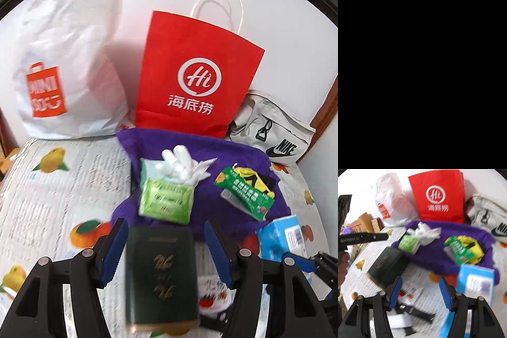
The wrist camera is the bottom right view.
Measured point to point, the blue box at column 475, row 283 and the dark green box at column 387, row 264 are 20.9cm apart.
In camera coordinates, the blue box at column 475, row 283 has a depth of 12.3cm.
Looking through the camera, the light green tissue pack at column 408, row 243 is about 25.9cm away.
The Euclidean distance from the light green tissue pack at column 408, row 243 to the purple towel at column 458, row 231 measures 21.2cm.
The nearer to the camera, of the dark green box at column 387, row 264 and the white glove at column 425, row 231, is the dark green box.
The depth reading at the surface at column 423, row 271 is 23.2cm.
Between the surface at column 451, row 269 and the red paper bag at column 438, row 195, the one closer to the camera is the surface at column 451, row 269.
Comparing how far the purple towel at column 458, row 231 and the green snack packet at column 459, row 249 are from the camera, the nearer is the green snack packet.
